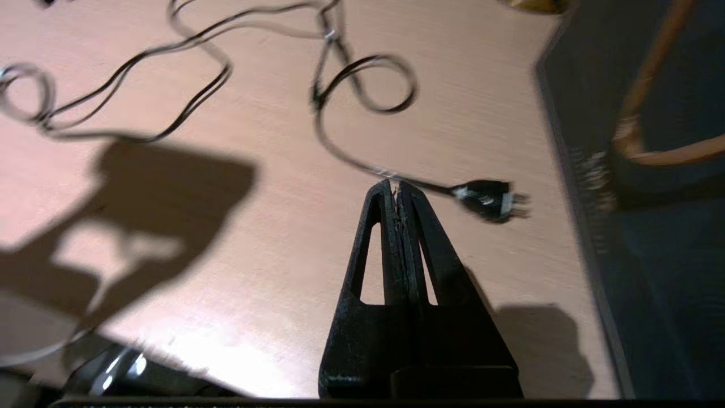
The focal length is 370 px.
Q: Is point column 45, row 134 nearer the camera than point column 127, row 274, or is it the reverse?
A: point column 127, row 274
Q: Looking at this photo, what's the depth of point column 678, row 50? Measure in inches.
A: around 7.9 in
Q: Which one is closer up, point column 485, row 21 or point column 261, row 237?
A: point column 261, row 237
Q: Looking at this photo, what's the depth of the black power plug at column 488, row 199? Measure in inches.
A: around 11.7 in
Q: Find the depth of point column 235, row 101. Measure in inches.
A: around 13.5 in
